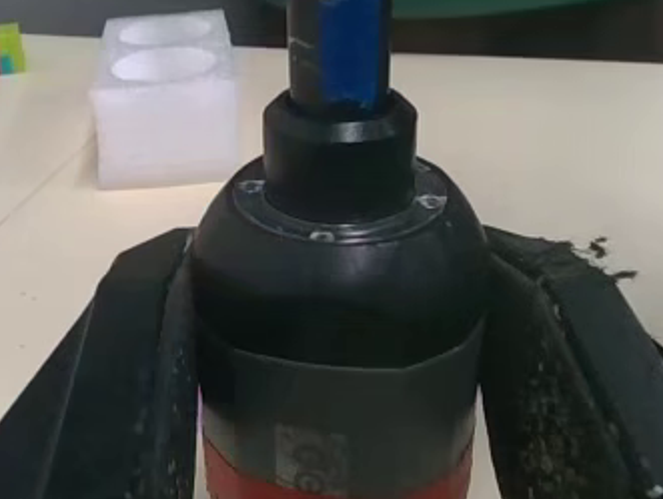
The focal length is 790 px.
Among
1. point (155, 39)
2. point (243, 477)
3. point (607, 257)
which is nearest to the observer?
point (243, 477)

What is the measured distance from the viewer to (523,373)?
0.263 feet

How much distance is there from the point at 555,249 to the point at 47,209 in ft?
1.22

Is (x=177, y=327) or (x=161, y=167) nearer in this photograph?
(x=177, y=327)

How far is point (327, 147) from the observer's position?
71 mm

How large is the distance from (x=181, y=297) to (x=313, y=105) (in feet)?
0.08

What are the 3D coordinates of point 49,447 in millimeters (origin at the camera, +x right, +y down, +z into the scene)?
(-22, 15, 62)

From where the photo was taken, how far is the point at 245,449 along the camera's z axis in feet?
0.28

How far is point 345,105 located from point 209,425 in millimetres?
39

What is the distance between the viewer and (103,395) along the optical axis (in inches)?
2.56

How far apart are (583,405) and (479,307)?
0.64 inches

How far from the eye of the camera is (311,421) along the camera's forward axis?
0.08 metres

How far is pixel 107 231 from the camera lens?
391mm

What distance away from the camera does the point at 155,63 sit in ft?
1.47

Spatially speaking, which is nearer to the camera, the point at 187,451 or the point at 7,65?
the point at 187,451

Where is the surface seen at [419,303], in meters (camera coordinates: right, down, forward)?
(0.008, 0.005, 0.074)

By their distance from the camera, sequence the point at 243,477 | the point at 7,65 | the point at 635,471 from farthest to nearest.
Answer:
1. the point at 7,65
2. the point at 243,477
3. the point at 635,471

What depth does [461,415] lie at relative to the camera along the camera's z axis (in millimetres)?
85

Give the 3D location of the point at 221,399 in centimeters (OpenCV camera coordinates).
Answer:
(-1.1, 1.5, 8.4)

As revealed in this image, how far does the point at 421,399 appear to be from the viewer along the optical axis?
0.08 meters

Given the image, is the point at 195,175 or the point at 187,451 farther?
the point at 195,175

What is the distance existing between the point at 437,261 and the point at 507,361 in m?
0.02
